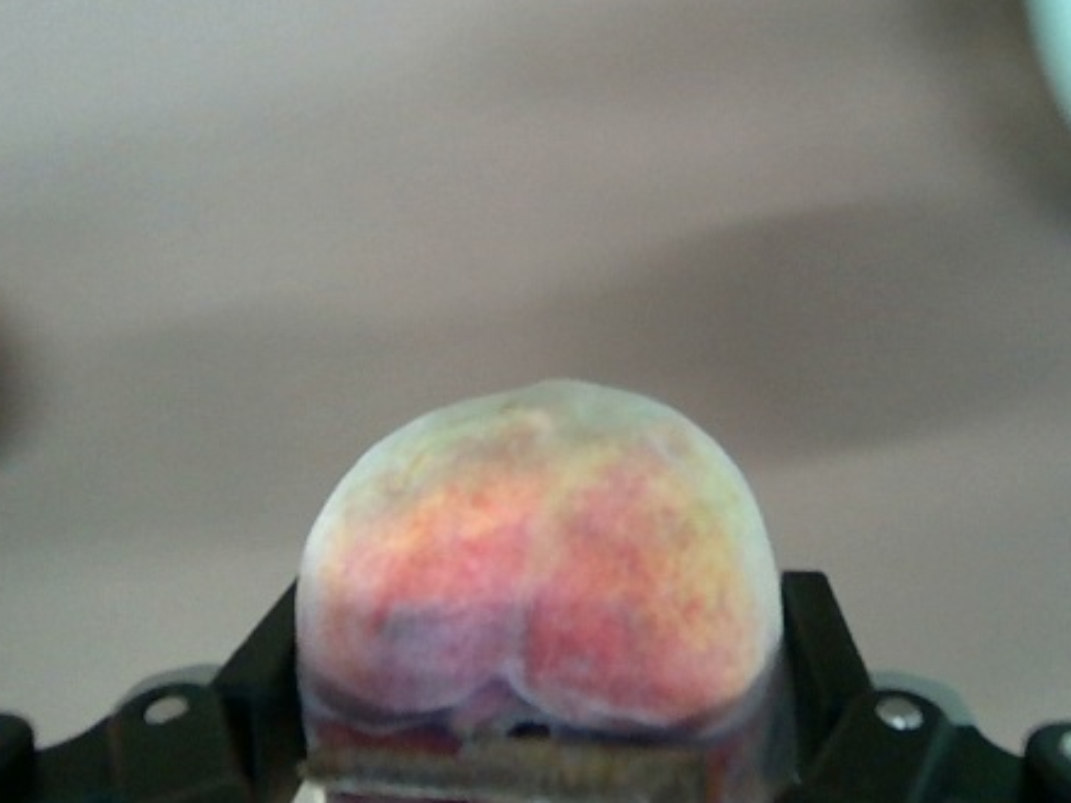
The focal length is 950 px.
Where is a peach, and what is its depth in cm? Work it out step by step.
Pixel: (544, 558)
Edges: (311, 531), (778, 642)
Apparent size = √((778 − 311)² + (642 − 531)²) = 480 px
True size ≈ 6.2 cm
Depth = focal length × true size ÷ apparent size = 950 × 6.2 ÷ 480 = 12.3 cm
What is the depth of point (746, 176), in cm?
26.5
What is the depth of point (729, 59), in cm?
25.3
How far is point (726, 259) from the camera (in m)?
0.273
